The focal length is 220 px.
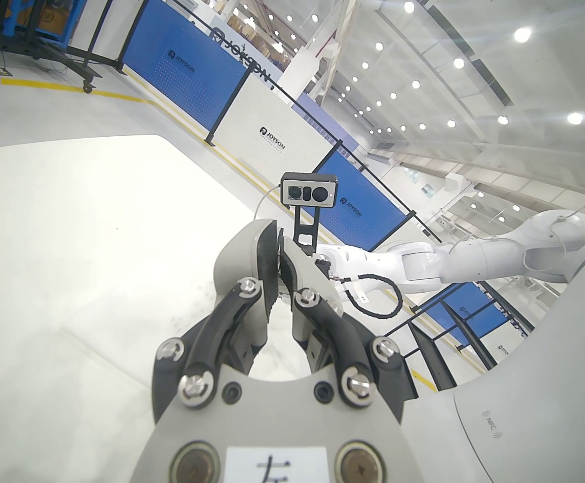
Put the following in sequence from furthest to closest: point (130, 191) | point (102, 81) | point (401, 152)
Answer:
1. point (401, 152)
2. point (102, 81)
3. point (130, 191)

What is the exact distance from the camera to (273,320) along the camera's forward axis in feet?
1.44

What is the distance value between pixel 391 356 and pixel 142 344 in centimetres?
28.4

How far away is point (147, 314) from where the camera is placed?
277 millimetres

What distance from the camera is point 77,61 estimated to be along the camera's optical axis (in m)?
2.03

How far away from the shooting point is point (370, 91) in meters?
5.33

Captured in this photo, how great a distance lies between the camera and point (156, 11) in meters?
2.23

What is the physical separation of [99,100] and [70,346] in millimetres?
2574

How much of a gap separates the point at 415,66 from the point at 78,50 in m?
5.29

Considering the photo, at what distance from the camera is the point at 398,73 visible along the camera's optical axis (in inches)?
173.63

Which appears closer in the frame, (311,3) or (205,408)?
(205,408)

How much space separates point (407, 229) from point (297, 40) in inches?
199.63

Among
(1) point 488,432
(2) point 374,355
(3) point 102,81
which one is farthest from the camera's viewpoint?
(3) point 102,81

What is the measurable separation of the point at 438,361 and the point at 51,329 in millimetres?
2135

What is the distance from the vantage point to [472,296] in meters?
2.98

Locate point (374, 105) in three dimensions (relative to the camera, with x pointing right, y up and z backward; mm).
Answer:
(2356, 3538, -5532)

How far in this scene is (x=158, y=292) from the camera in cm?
30.9

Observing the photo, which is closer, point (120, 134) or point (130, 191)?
point (130, 191)

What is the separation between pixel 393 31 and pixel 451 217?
4.02 meters

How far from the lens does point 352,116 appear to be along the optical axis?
580.1 cm

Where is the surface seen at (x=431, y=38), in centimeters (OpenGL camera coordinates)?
(245.1, 339.3, -331.7)

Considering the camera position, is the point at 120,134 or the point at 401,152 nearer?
the point at 120,134

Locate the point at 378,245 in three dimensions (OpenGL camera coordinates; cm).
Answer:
(140.1, -5.6, -322.5)
